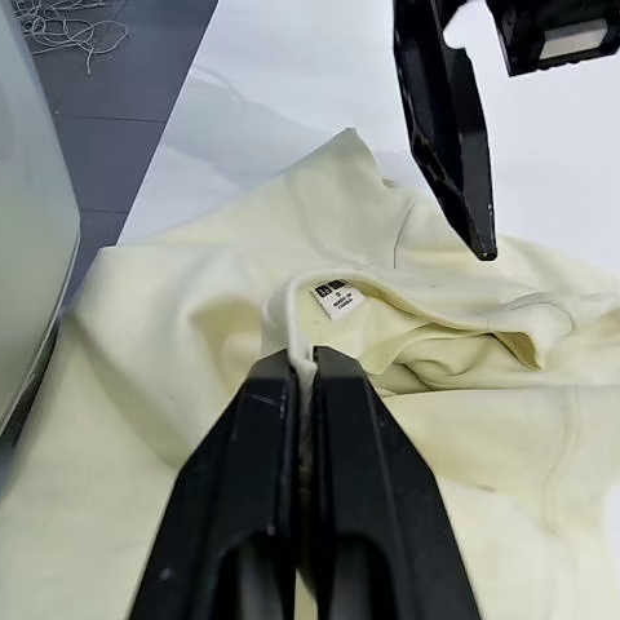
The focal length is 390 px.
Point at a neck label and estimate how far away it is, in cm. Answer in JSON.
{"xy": [337, 301], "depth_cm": 14.9}
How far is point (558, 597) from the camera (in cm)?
11.8
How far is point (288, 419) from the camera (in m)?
0.068
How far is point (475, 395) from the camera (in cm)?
12.4
